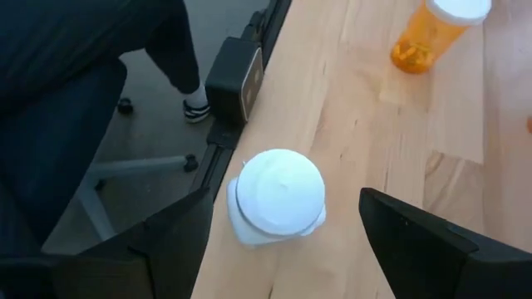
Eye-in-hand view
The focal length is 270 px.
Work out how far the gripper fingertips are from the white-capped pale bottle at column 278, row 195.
0.4 cm.
